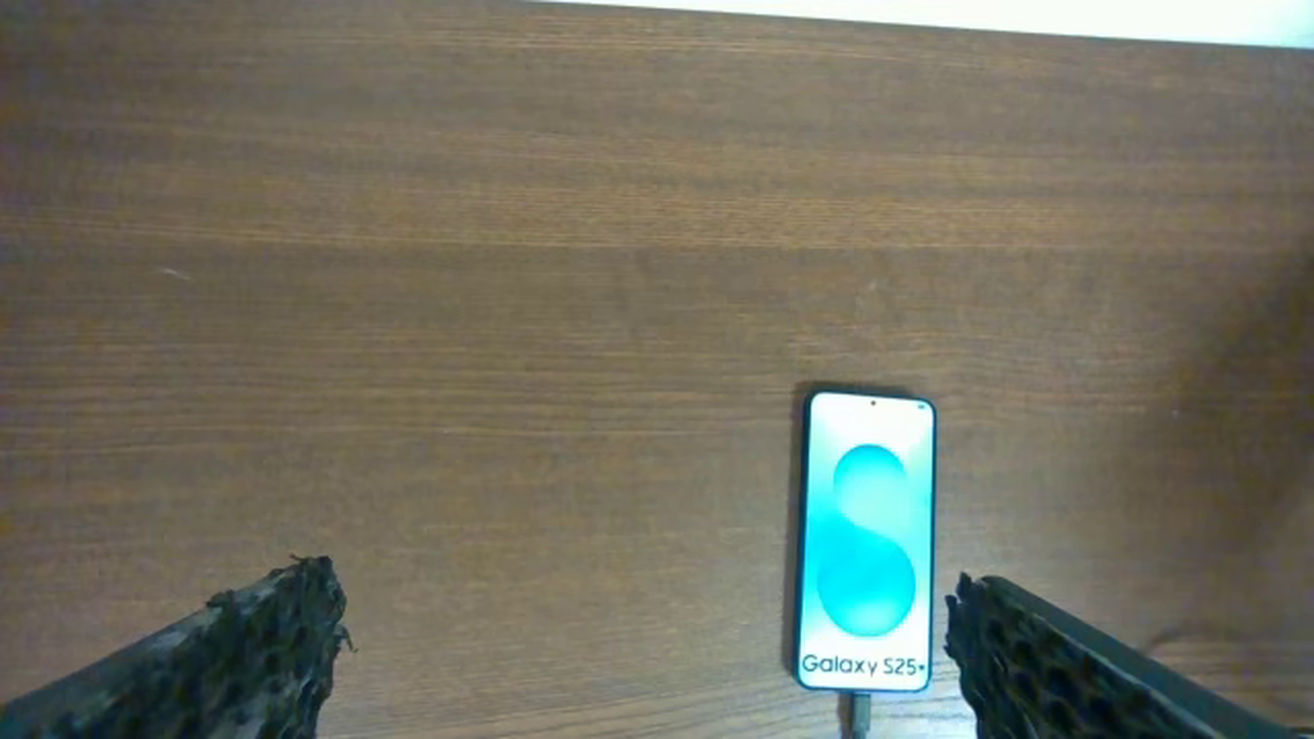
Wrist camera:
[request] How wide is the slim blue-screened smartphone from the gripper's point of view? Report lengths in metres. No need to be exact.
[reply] 0.07
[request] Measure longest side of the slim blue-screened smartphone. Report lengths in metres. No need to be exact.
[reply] 0.16
